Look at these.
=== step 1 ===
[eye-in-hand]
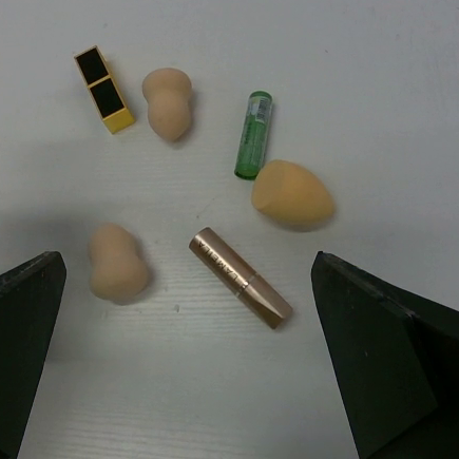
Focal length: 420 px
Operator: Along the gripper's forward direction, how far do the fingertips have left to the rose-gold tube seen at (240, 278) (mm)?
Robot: approx. 58 mm
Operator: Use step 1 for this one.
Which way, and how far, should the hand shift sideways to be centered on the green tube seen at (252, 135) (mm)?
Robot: right: 48 mm
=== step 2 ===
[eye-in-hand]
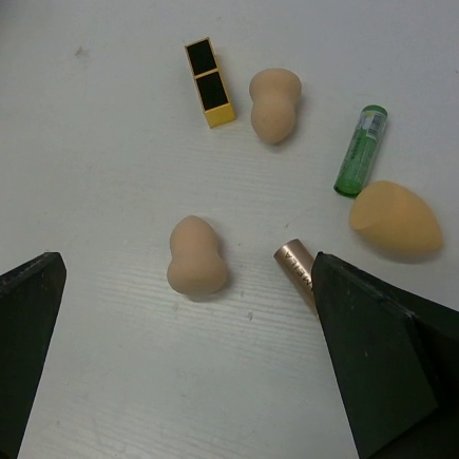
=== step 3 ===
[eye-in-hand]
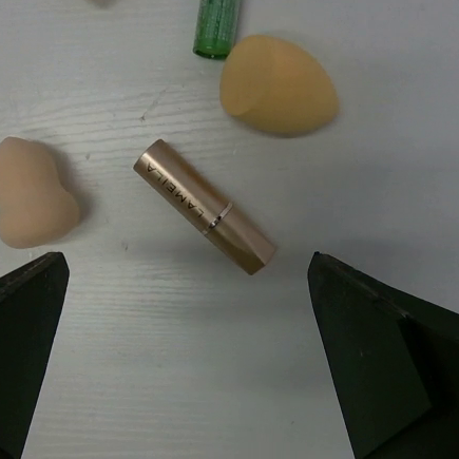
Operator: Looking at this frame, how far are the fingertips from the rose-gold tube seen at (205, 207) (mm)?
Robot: approx. 52 mm
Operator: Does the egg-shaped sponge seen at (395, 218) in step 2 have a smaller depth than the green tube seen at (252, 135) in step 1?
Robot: yep
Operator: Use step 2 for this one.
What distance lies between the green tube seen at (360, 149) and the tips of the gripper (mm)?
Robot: approx. 188 mm
